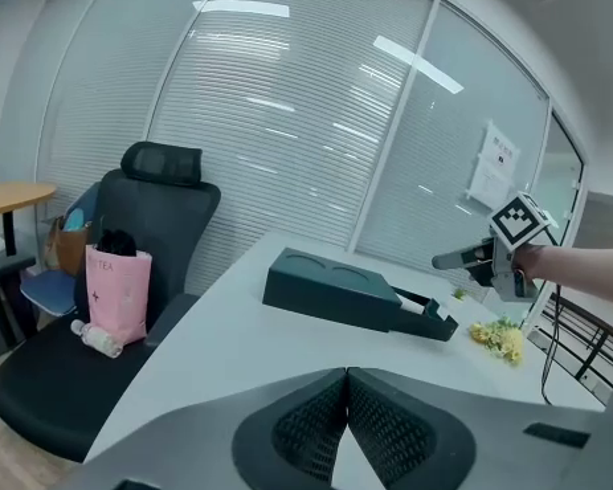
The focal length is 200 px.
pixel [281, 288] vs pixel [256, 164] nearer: pixel [281, 288]
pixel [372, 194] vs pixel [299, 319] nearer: pixel [299, 319]
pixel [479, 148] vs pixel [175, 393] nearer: pixel [175, 393]
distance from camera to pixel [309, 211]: 94.2cm
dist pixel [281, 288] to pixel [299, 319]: 6.3cm
